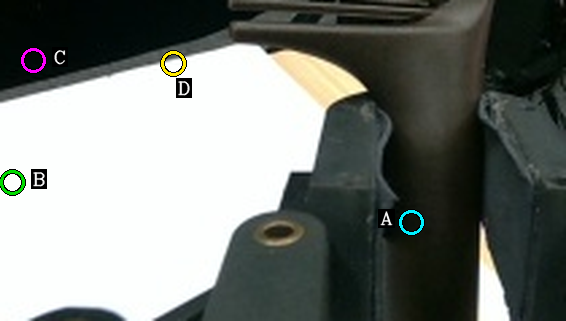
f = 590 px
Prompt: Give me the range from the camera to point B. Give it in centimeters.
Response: The camera depth at point B is 37 cm.

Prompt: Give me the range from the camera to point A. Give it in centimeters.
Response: In this image, the depth of point A is roughly 9 cm.

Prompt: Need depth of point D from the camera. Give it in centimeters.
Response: The camera sees point D at a depth of 47 cm.

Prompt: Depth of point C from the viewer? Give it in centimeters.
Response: Relative to the camera, point C sits at a depth of 57 cm.

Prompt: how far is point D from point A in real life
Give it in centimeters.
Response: The 3D distance between point A and point D comes to 41 cm.

